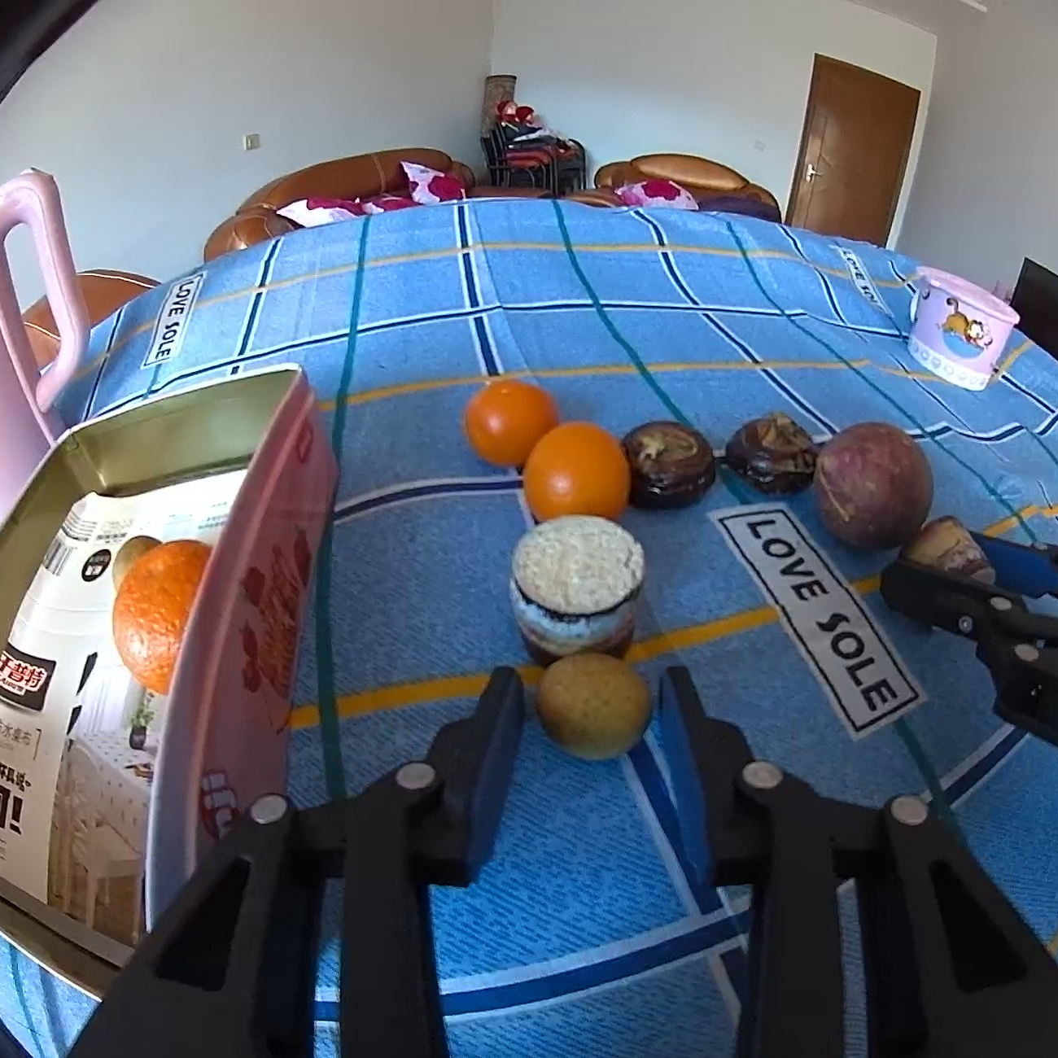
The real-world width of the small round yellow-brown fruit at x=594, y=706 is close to 2.7 centimetres.
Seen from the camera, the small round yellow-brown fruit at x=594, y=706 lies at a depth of 10.5 centimetres.
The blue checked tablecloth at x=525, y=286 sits 29.2 centimetres from the camera.
